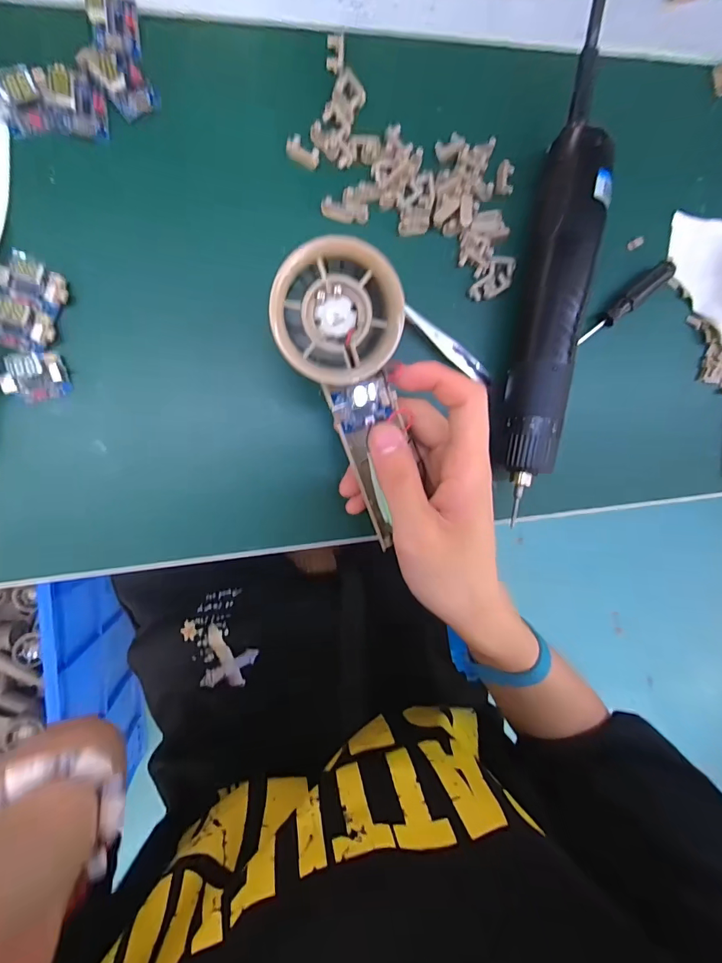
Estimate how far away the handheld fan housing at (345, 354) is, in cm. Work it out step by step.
Opposite edges: (393, 269), (380, 544)
Actual size across the view ≈ 14.2 cm
Size in the image = √((393 − 380)² + (544 − 269)²) = 275 px
Focal length ≈ 420 px
Distance = focal length × actual size / size in the image = 420 × 14.2 / 275 = 21.7 cm
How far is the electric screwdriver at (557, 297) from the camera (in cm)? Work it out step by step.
Opposite edges: (593, 127), (513, 515)
Actual size across the view ≈ 23.8 cm
Size in the image = √((593 − 513)² + (515 − 127)²) = 396 px
Distance = focal length × actual size / size in the image = 420 × 23.8 / 396 = 25.2 cm
